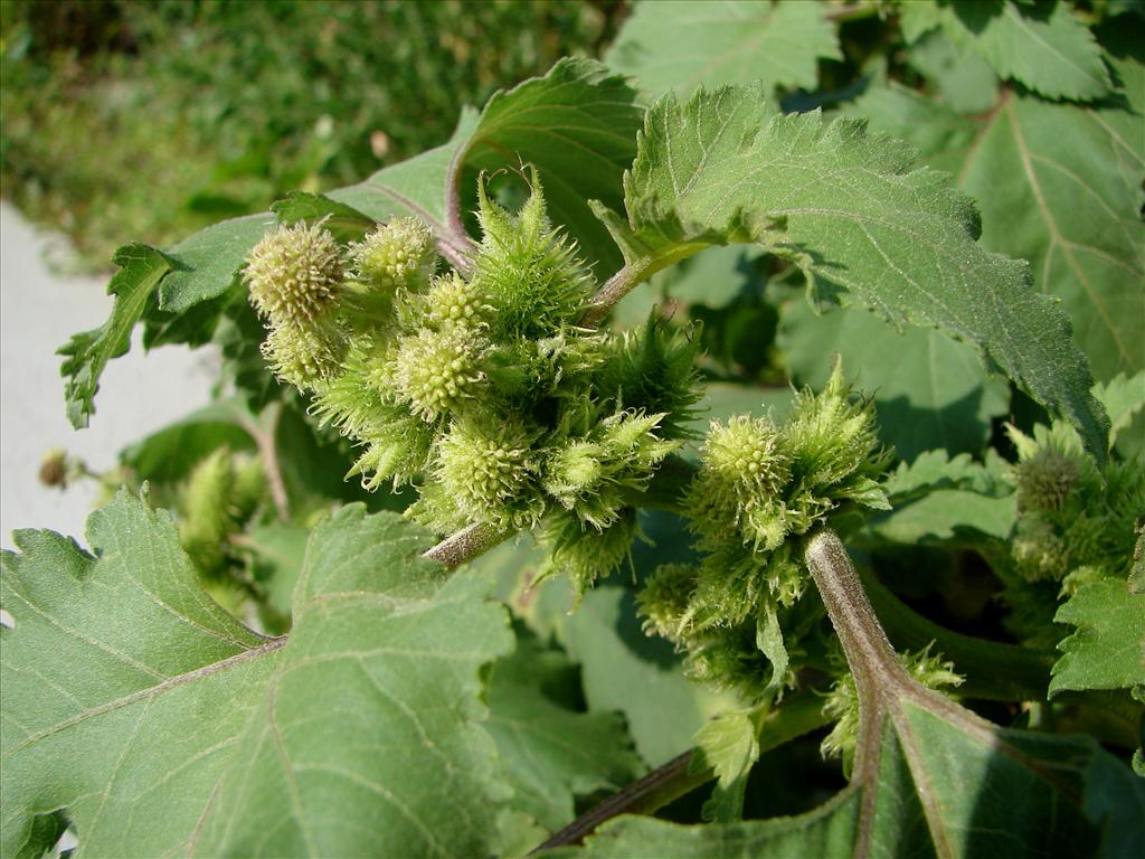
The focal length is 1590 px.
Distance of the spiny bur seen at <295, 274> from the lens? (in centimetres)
The depth is 17.9 centimetres.

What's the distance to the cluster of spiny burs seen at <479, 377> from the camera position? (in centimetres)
Around 18.2 centimetres.

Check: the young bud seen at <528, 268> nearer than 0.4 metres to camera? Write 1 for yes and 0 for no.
1

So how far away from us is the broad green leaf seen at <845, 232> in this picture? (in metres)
Around 0.184 metres.

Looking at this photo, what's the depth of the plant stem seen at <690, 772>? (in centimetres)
Around 21.0 centimetres.

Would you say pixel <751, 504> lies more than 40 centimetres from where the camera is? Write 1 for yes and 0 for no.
0

